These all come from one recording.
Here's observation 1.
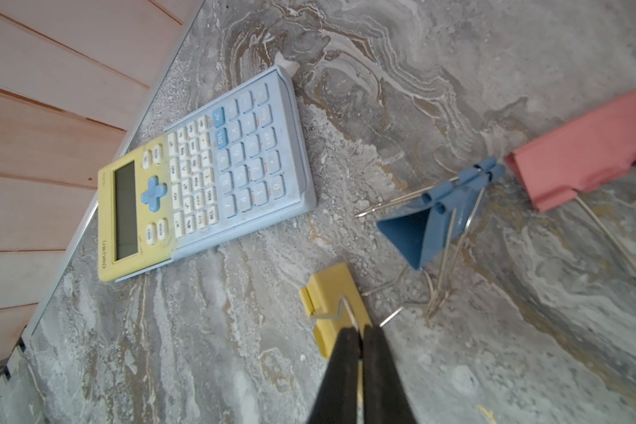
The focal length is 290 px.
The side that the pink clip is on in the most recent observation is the right.
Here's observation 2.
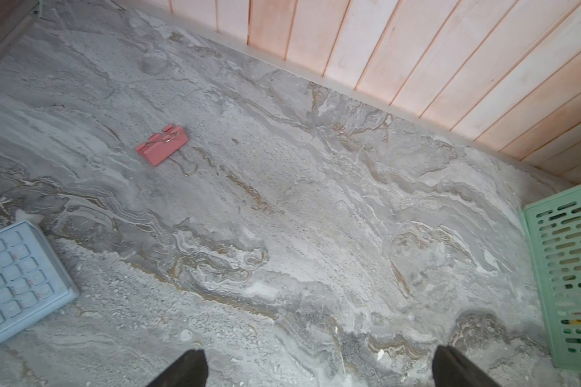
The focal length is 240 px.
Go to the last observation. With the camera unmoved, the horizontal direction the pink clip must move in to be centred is right.
